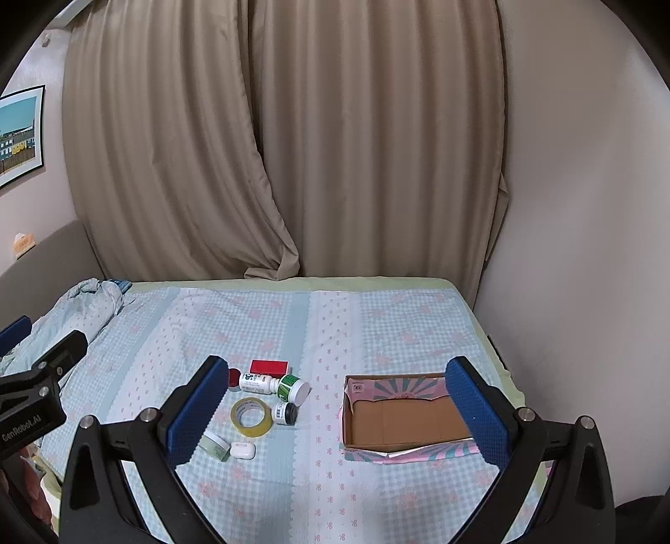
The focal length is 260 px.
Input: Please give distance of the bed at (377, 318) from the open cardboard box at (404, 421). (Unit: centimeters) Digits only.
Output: 38.9
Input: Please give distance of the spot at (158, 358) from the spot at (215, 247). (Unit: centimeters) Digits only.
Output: 57.3
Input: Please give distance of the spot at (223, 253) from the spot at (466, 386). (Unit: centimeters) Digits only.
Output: 116.6
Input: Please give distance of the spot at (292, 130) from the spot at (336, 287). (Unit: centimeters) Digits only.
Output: 64.7
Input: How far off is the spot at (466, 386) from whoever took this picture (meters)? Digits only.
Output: 0.089
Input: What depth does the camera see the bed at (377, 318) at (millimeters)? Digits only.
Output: 871
